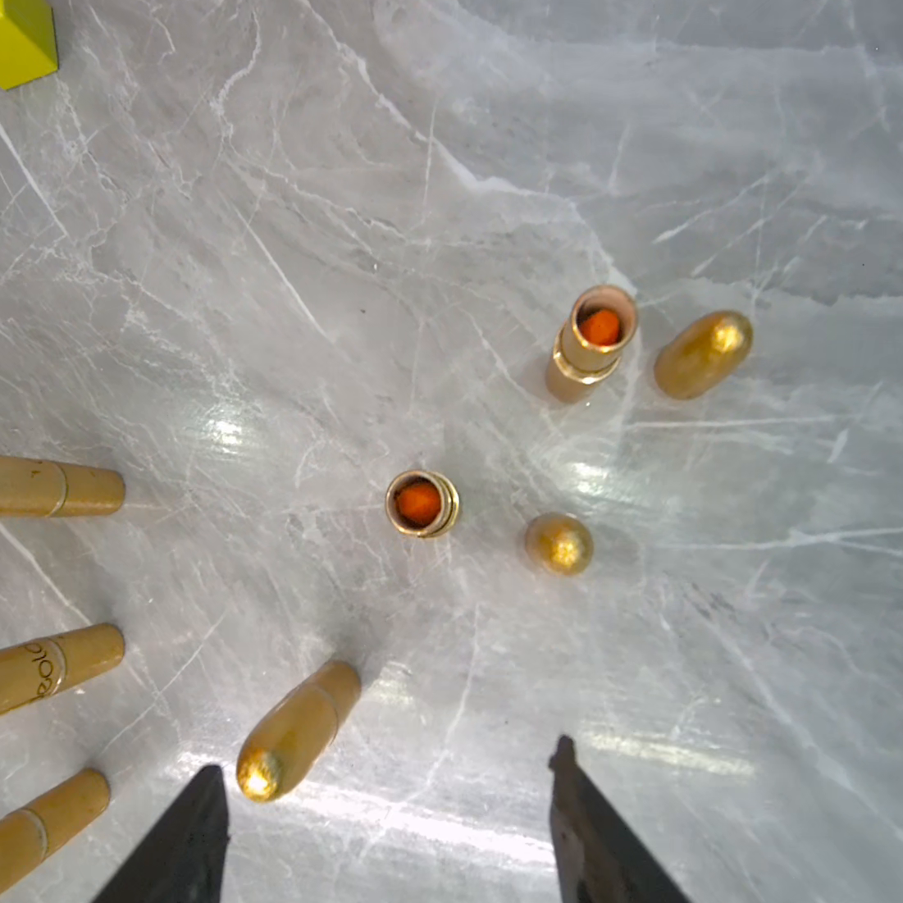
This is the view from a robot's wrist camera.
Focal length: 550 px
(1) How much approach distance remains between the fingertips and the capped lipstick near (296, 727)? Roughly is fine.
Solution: Approximately 0.04 m.
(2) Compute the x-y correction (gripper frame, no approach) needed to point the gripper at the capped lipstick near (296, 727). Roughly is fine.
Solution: It's 0.03 m left and 0.04 m down in the gripper's frame.
